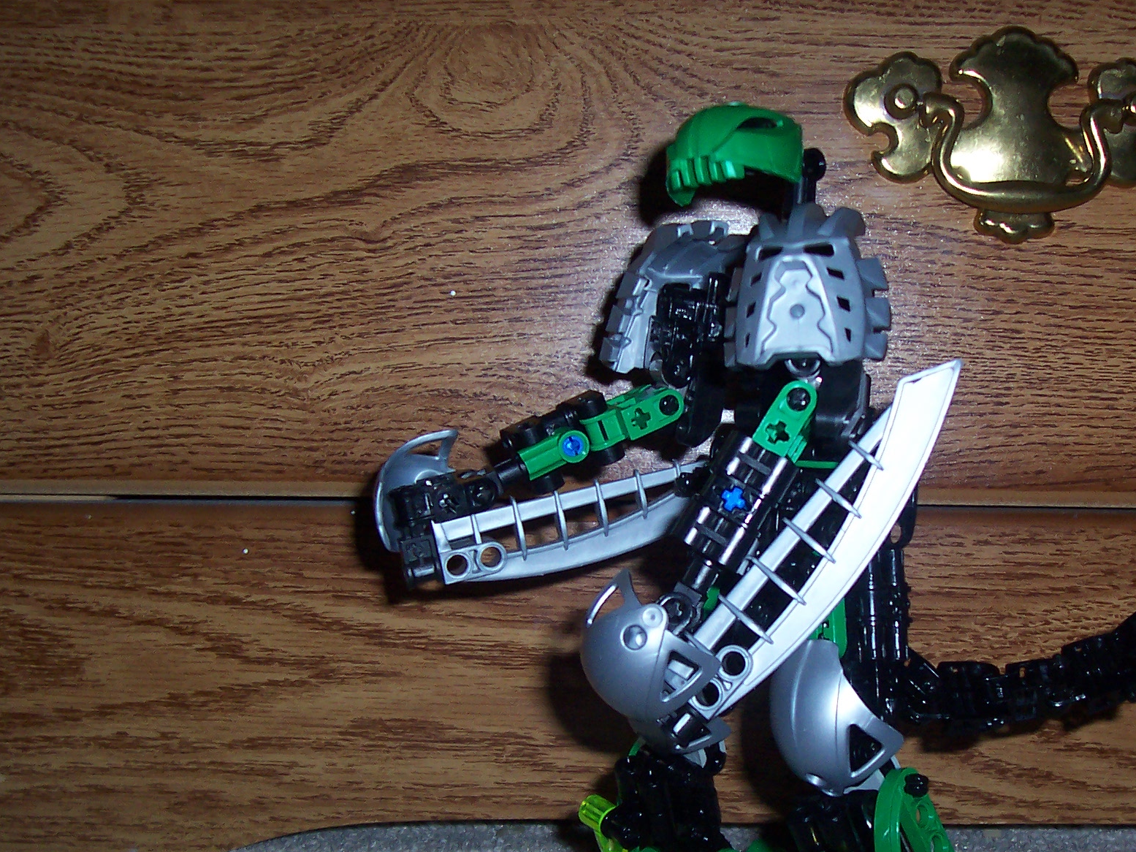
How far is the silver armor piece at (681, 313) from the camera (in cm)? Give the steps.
Endpoints: (699, 220), (657, 382)
Physical span: about 4.0 cm
Span in the image = sqrt((699 - 657)^2 + (382 - 220)^2) = 167 px
Focal length: about 1580 px
Distance from the camera = focal length * physical span / span in the image = 1580 * 4.0 / 167 = 37.8 cm
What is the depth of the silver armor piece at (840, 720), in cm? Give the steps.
Endpoints: (784, 661), (877, 787)
Physical span: about 3.3 cm
Span in the image = sqrt((877 - 784)^2 + (787 - 661)^2) = 157 px
Distance from the camera = focal length * physical span / span in the image = 1580 * 3.3 / 157 = 33.2 cm
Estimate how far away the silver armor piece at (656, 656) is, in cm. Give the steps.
Endpoints: (589, 608), (721, 741)
Physical span: about 3.8 cm
Span in the image = sqrt((721 - 589)^2 + (741 - 608)^2) = 187 px
Distance from the camera = focal length * physical span / span in the image = 1580 * 3.8 / 187 = 32.1 cm
